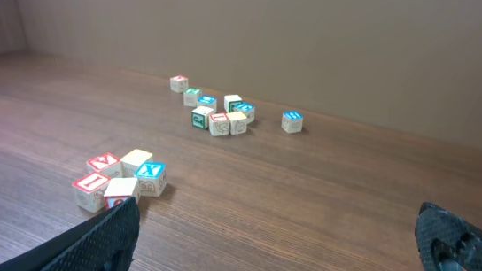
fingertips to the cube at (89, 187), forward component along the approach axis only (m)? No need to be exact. about 0.18 m
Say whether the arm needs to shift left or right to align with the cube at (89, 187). left
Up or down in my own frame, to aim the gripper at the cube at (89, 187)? down
